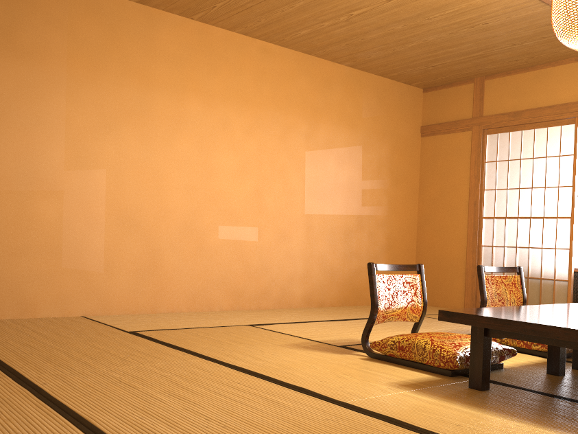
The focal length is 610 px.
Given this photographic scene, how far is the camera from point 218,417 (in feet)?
7.07

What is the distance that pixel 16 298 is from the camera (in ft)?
14.1

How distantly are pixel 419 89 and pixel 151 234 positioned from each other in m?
3.79

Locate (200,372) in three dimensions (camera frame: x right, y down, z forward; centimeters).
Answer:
(-42, 74, 287)

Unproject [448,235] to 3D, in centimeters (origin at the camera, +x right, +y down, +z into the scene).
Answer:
(177, 21, 678)

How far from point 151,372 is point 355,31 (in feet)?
12.1

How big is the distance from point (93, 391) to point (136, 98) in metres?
3.01

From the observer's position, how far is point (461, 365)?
10.00ft

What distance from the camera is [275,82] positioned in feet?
19.0

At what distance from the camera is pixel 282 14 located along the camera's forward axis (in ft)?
16.5

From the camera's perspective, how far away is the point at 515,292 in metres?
4.45

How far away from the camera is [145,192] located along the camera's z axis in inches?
194

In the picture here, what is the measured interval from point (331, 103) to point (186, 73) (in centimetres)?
169

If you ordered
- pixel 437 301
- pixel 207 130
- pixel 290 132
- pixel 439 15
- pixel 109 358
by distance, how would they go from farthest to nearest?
pixel 437 301
pixel 290 132
pixel 207 130
pixel 439 15
pixel 109 358

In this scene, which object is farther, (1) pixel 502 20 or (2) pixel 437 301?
(2) pixel 437 301

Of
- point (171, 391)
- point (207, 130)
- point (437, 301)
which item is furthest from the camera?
point (437, 301)

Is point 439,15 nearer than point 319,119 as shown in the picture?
Yes

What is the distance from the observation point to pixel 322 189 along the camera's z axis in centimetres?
618

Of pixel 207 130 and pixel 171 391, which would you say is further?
pixel 207 130

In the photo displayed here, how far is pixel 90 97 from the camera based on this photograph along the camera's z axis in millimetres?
4645

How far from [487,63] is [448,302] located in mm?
2536

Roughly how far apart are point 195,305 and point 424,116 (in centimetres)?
363

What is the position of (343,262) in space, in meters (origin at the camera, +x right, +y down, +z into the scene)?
(0.57, 0.48, 6.36)
